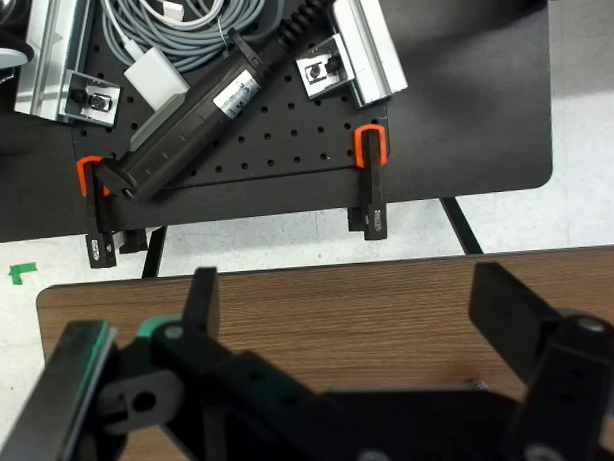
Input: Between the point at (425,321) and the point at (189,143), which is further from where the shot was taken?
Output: the point at (425,321)
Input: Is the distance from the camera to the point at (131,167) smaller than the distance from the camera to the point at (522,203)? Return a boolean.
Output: true
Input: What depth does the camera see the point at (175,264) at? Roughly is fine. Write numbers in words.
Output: one hundred twenty-two centimetres
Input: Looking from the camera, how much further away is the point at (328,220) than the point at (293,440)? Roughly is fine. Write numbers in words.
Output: one hundred fourteen centimetres
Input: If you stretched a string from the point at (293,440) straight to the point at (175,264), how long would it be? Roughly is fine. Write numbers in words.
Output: one hundred twenty centimetres
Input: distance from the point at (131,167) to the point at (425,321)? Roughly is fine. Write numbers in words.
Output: thirty-three centimetres
